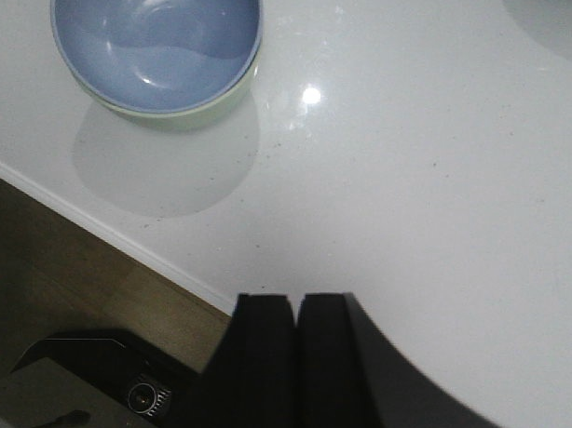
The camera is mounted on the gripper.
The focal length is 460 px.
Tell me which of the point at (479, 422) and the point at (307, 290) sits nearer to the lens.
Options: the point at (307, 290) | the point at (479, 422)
the point at (479, 422)
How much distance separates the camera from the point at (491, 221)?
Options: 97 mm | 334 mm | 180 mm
334 mm
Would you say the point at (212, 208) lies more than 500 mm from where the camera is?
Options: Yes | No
No
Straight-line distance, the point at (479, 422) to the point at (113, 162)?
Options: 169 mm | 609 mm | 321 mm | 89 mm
321 mm
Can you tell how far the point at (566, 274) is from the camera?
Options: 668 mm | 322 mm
322 mm
